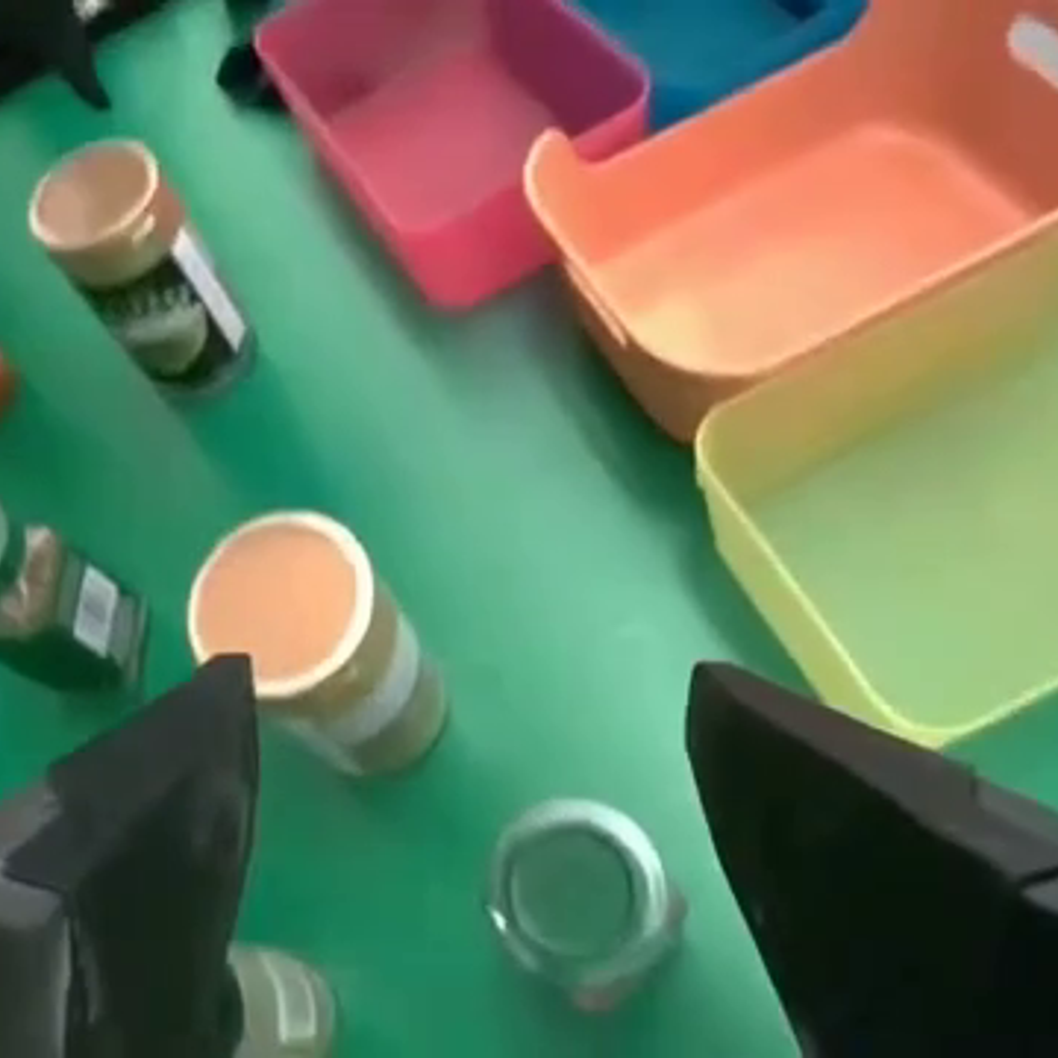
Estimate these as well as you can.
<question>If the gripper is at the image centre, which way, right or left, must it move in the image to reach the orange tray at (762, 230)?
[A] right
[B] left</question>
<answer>[A] right</answer>
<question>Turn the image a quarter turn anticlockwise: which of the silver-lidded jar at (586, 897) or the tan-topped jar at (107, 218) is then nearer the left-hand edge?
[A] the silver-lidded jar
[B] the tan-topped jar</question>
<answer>[B] the tan-topped jar</answer>
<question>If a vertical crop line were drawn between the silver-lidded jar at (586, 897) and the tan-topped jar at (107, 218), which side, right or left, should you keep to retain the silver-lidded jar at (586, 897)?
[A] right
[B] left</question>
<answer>[A] right</answer>
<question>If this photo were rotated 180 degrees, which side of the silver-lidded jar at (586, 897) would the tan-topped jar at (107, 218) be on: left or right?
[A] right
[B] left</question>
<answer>[A] right</answer>
